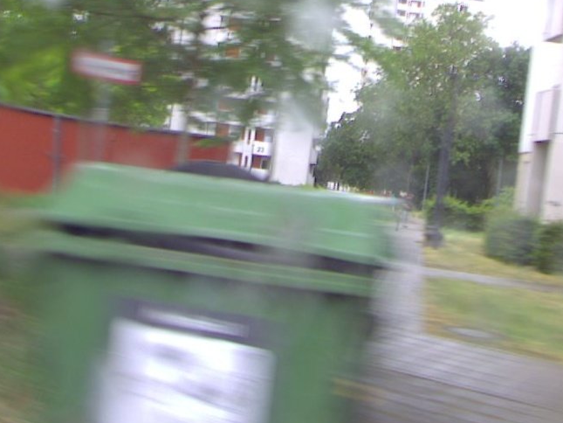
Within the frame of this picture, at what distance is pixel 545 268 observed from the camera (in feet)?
64.7

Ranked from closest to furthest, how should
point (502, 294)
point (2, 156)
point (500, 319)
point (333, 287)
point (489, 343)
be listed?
point (333, 287), point (489, 343), point (500, 319), point (502, 294), point (2, 156)

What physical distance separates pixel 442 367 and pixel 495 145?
242 feet

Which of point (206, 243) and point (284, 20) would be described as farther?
point (284, 20)

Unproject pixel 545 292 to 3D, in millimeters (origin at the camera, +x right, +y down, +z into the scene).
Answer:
(4597, 1349, 15350)

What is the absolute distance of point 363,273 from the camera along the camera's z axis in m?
2.89

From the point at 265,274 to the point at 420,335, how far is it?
6.08 meters

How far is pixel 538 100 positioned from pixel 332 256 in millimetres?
25620

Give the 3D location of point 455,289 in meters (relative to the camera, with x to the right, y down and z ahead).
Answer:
(2.57, 1.11, 13.01)

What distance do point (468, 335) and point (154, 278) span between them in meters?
7.18

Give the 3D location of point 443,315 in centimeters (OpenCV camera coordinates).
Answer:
(199, 123, 1079)

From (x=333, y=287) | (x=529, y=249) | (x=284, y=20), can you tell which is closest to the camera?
(x=333, y=287)

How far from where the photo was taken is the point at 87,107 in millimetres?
13954

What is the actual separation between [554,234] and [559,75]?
296 inches

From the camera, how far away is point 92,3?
12097 mm

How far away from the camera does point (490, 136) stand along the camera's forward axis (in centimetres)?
7947

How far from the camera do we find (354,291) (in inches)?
112

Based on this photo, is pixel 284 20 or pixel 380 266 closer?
pixel 380 266

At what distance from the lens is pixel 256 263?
2.91 m

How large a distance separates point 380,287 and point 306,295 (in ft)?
0.86

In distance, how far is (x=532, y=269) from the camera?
20244 millimetres

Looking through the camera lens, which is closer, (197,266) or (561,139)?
(197,266)

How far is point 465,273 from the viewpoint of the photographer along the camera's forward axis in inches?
678
